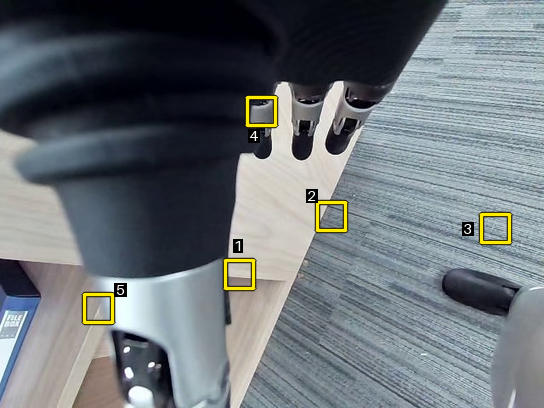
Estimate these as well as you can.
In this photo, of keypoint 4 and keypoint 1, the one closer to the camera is keypoint 4.
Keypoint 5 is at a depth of 0.269 m.
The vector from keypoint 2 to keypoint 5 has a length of 0.518 m.
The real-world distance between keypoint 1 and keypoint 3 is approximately 0.490 m.
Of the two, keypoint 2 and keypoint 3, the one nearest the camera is keypoint 3.
